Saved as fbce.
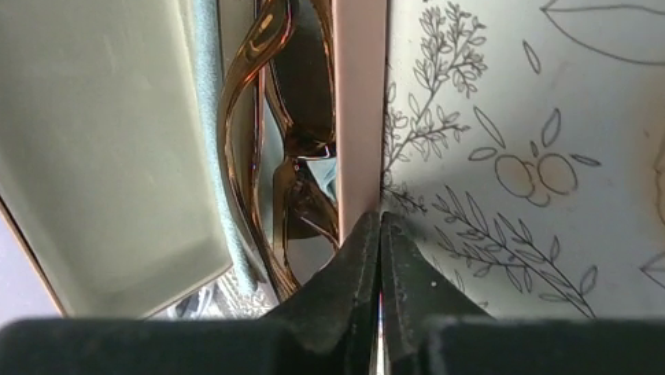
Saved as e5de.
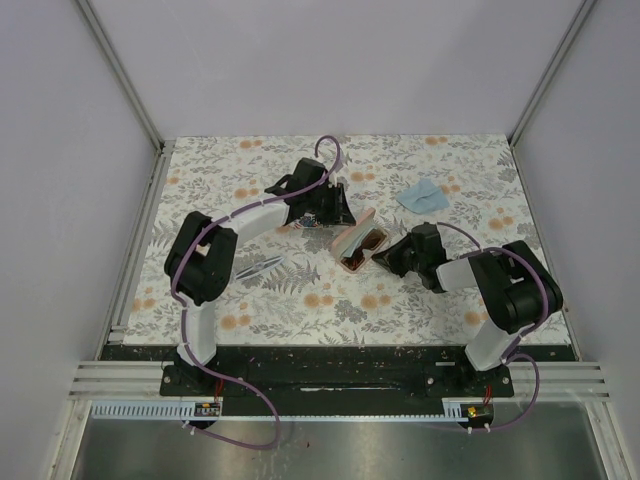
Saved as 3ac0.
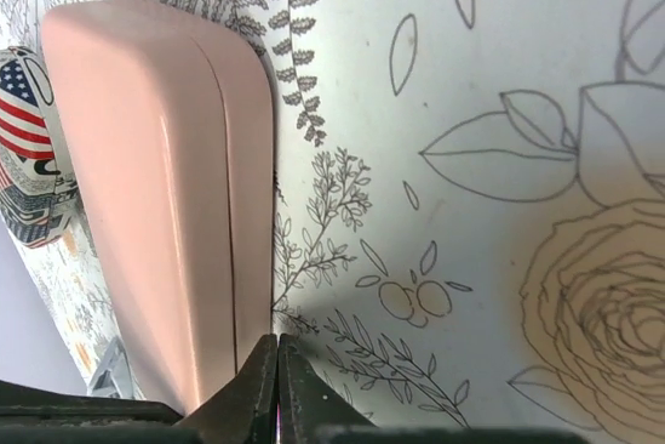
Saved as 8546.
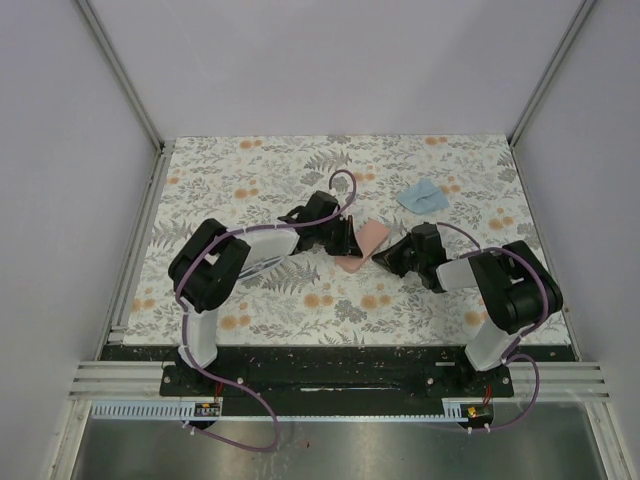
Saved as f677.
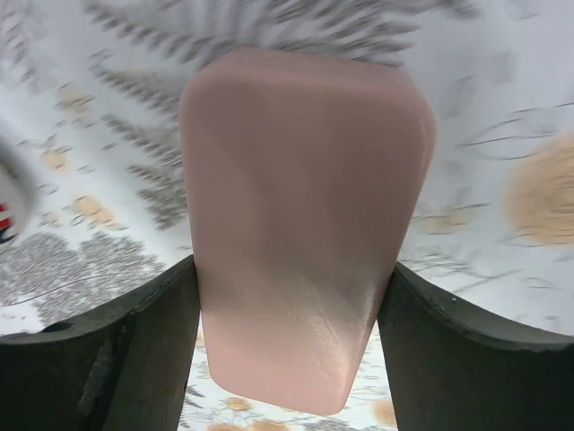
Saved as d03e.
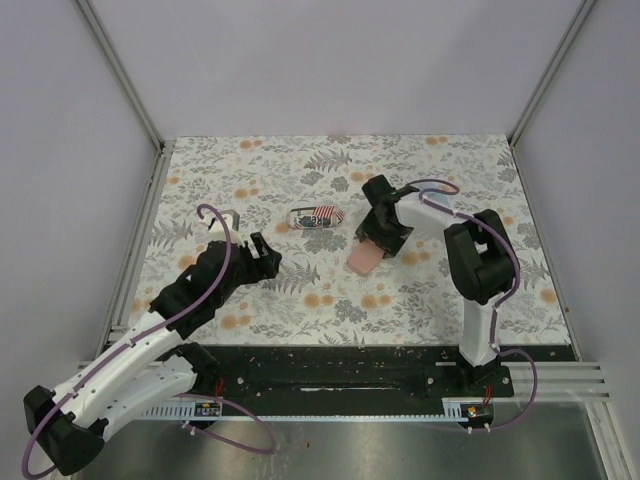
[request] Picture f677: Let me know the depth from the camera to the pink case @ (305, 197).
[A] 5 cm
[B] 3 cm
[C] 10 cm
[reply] C
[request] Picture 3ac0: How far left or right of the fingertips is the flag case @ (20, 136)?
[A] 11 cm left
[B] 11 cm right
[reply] A
